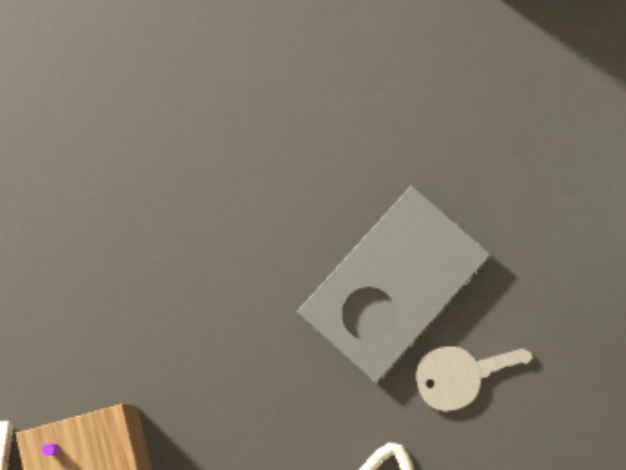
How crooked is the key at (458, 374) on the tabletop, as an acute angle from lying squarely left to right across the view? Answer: Approximately 6°
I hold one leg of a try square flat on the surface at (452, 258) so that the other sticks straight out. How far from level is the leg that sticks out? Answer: Approximately 90°
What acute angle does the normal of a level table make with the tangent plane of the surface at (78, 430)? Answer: Approximately 90°
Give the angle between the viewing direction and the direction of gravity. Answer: Approximately 11°
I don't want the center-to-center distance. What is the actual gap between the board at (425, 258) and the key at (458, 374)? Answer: Approximately 0.3 inches
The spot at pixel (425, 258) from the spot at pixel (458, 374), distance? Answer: Approximately 2.0 inches
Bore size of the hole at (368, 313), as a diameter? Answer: Approximately 0.9 inches
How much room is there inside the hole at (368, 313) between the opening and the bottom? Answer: Approximately 0.2 inches
